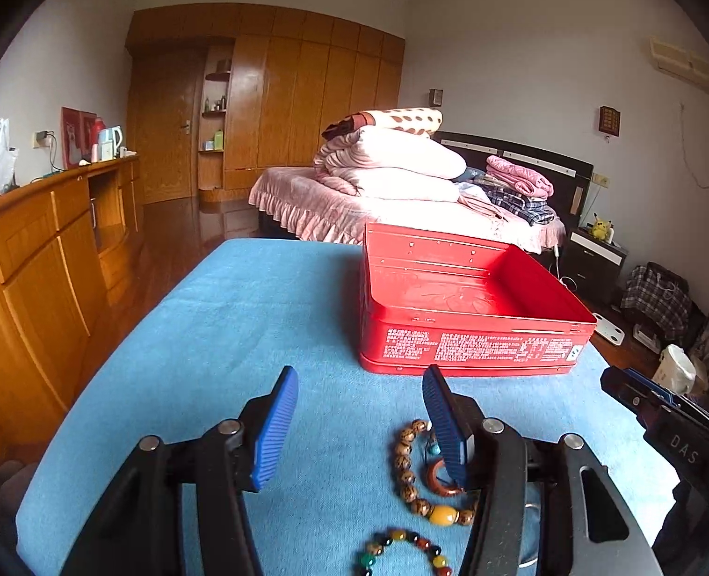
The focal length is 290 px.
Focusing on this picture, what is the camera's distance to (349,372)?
0.24 meters

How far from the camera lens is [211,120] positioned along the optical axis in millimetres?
2672

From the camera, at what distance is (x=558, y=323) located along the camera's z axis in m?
0.21

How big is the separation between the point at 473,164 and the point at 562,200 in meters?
1.07

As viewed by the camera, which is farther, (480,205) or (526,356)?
(480,205)

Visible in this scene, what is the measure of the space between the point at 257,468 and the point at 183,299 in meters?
0.31

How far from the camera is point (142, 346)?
0.22 m

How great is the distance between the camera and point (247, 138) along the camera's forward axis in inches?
111.10

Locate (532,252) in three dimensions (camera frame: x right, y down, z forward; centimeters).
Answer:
(115.9, -24.0, 160.8)

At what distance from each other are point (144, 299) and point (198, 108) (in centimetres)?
283.9

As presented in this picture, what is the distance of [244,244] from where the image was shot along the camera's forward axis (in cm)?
47.1

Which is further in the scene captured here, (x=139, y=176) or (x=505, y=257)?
(x=139, y=176)

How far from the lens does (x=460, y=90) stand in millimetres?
2581

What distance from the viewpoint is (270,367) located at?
23.2 centimetres

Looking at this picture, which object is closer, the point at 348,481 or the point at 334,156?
the point at 348,481

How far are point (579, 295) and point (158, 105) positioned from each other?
15.787 feet

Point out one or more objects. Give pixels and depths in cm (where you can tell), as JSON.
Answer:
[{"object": "red metal box", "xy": [472, 324], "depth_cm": 21.4}, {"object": "brown wooden bead bracelet", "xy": [411, 469]}, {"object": "multicoloured bead bracelet", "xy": [401, 546]}, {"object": "blue table", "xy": [248, 324], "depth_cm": 28.0}, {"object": "wooden sideboard", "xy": [47, 254]}]

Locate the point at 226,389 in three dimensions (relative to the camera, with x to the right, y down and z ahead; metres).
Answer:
(-0.102, 0.080, 0.203)
